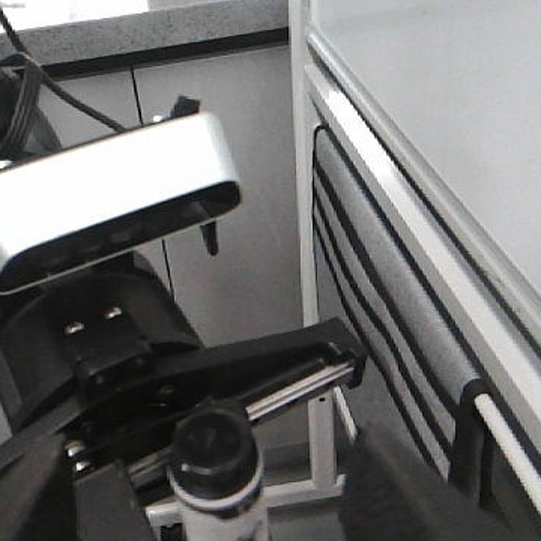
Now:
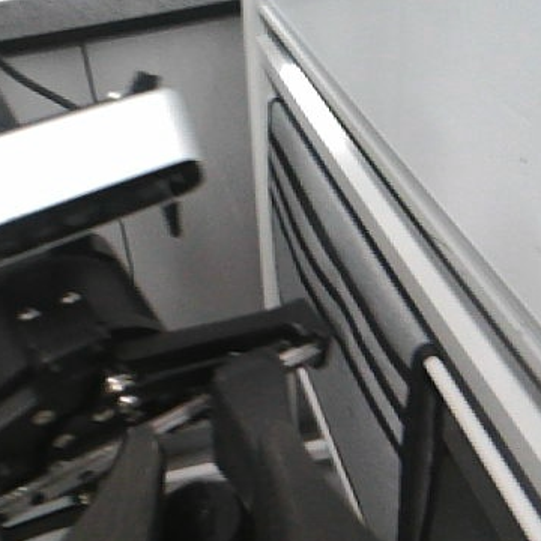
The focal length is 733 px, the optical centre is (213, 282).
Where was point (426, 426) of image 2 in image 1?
[473, 462]
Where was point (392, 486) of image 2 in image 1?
hidden
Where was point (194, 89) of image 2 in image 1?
[237, 114]
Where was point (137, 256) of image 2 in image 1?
[177, 273]
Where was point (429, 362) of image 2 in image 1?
[479, 400]
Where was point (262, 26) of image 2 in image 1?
[309, 54]
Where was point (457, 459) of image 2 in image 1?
[505, 497]
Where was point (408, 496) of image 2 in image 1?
hidden
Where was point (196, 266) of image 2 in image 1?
[235, 289]
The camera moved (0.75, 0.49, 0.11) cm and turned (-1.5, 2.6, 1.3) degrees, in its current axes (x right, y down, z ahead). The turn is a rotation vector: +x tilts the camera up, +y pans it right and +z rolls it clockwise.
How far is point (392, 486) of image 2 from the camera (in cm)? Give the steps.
Match in image 1: hidden, so can't triangulate
Depth ≈ 54.2 cm
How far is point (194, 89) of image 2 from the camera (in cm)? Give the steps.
Match in image 1: (237, 114)
Lens distortion: small
Corrected for the turn = (237, 114) rotated by (1.5, -2.6, -1.3) degrees = (200, 94)
Parallax in x = 200 - 194 = 6 px, too small to triangulate
Depth ≈ 82.6 cm
